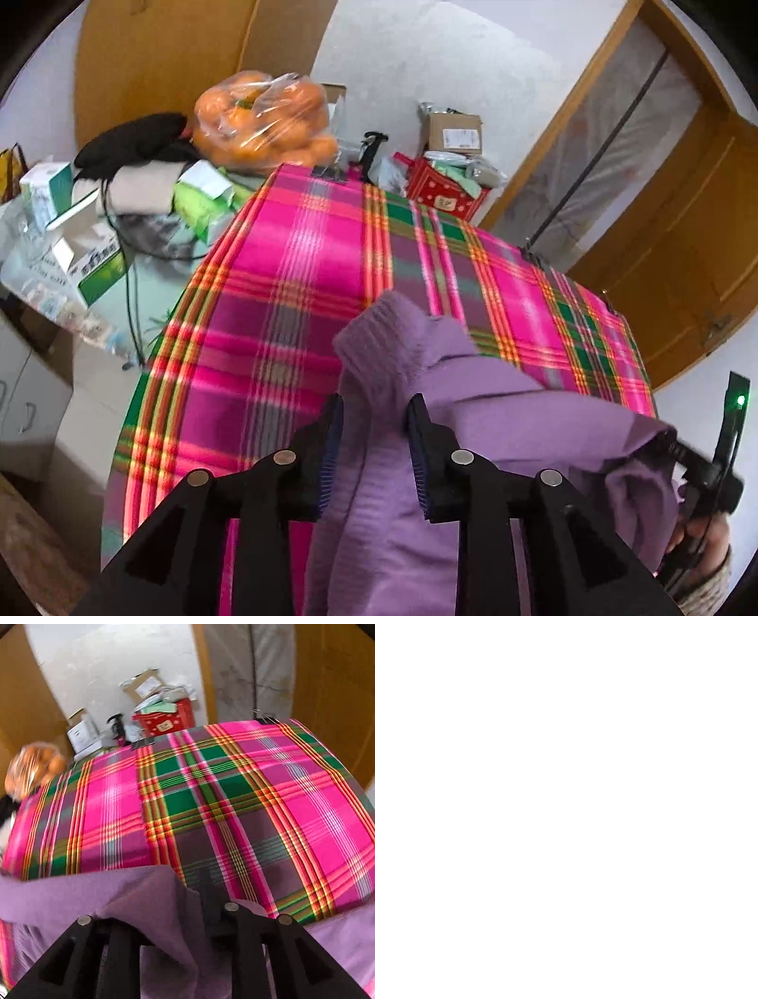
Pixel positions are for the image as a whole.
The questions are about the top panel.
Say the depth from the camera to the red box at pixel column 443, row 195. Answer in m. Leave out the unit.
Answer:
0.92
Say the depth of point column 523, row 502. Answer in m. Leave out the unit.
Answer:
0.06
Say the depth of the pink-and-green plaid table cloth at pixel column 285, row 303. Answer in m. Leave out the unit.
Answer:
0.22
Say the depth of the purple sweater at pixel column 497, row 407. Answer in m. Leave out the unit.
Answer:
0.17
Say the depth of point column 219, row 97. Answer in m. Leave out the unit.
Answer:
0.36
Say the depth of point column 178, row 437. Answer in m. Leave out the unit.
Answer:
0.14
